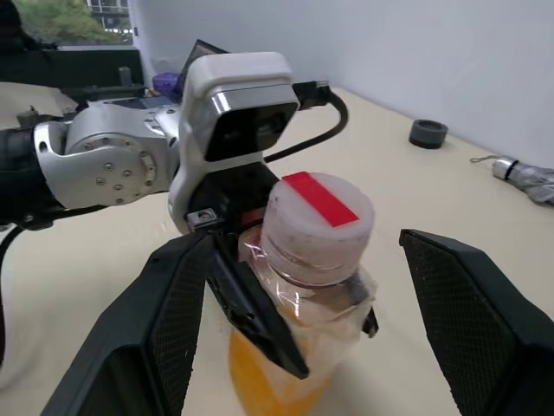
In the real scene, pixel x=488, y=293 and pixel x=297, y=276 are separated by 0.07 m, point to point.
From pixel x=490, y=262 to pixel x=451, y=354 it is 0.02 m.
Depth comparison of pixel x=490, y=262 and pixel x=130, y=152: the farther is pixel x=130, y=152.
